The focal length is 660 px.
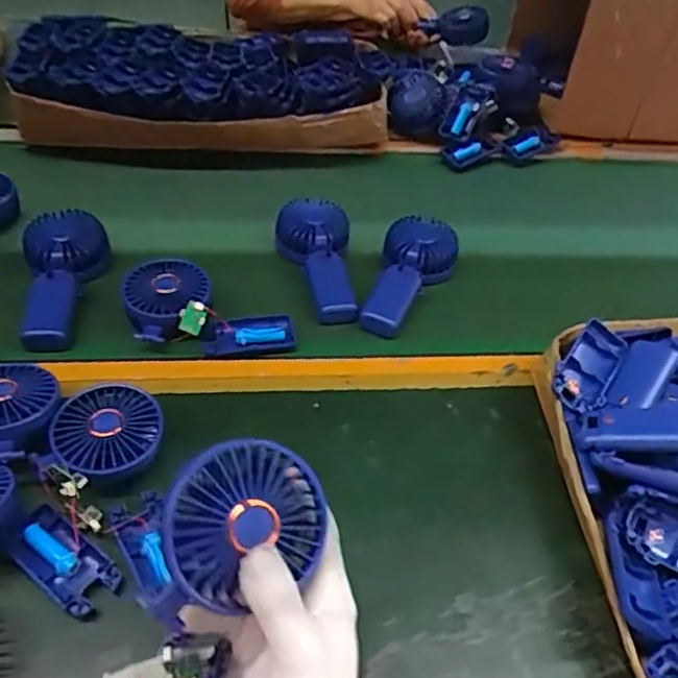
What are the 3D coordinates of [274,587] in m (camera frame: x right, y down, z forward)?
(-0.031, 0.122, 0.324)

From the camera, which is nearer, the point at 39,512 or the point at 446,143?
the point at 39,512

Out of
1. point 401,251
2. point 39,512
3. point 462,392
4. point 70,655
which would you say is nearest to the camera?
point 70,655

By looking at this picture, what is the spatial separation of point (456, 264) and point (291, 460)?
456 mm

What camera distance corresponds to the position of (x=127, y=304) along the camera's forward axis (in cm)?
64.7

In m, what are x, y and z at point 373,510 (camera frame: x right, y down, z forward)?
(0.029, 0.145, 0.557)

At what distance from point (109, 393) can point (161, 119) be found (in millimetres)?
431

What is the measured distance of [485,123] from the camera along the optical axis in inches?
38.34

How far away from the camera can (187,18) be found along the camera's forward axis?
117.2 cm

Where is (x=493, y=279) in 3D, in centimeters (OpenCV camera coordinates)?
(17.5, -6.8, 74.4)

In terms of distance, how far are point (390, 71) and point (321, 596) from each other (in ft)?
2.708

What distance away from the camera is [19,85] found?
0.870 m

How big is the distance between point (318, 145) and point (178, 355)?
396 mm

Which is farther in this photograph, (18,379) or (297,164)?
(297,164)

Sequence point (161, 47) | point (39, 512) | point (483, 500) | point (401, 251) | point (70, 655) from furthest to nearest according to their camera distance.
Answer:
point (161, 47)
point (401, 251)
point (483, 500)
point (39, 512)
point (70, 655)

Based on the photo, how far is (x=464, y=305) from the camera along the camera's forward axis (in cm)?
70.7

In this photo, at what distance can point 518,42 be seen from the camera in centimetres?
120.6

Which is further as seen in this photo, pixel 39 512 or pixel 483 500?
pixel 483 500

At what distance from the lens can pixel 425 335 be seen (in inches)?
26.83

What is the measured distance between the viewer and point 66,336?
0.639 metres

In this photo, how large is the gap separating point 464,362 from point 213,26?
2.936 ft

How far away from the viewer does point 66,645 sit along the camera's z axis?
46.0 cm

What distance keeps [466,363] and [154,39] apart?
617 millimetres
